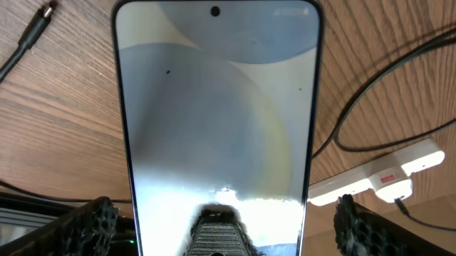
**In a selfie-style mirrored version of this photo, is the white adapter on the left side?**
yes

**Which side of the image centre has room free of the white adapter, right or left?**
left

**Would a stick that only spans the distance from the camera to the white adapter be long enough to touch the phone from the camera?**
yes

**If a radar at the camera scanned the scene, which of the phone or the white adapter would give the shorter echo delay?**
the phone

